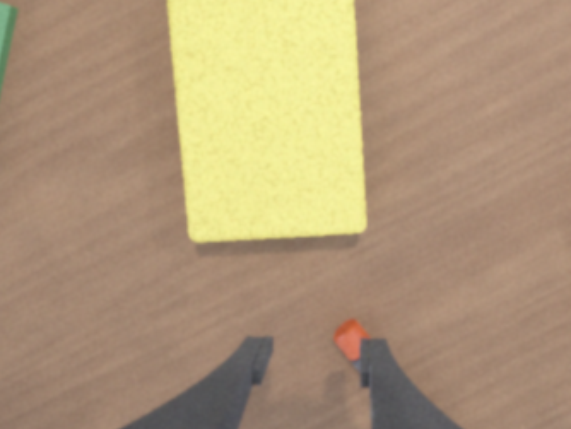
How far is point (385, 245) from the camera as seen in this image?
213 mm

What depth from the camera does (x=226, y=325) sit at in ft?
0.765

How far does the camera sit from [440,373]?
0.224 meters

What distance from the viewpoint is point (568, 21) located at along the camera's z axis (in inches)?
7.04

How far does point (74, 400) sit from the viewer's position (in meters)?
0.252

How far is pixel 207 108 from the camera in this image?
184 mm

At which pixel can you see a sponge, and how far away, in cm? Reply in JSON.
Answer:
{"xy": [267, 94], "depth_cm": 18.0}

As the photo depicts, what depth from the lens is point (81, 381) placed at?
250 mm

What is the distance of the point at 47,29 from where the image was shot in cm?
21.4
